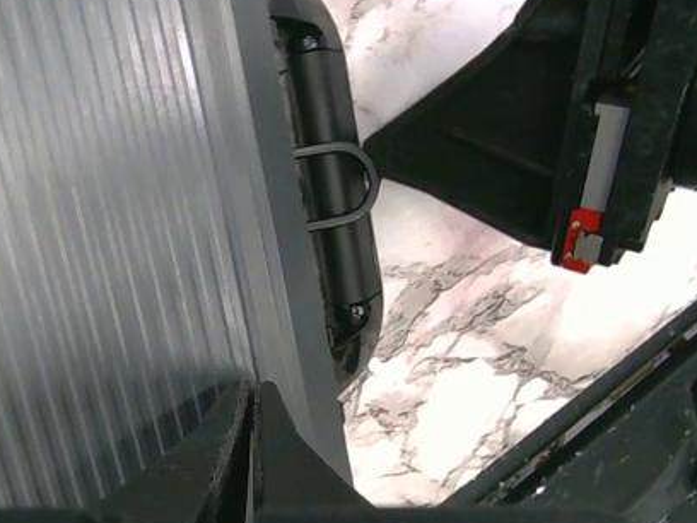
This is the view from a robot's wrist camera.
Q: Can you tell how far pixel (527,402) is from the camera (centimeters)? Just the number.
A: 30.8
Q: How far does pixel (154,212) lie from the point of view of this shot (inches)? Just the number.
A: 5.3
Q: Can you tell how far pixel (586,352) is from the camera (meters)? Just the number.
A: 0.320
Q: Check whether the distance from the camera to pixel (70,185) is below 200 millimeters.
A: yes
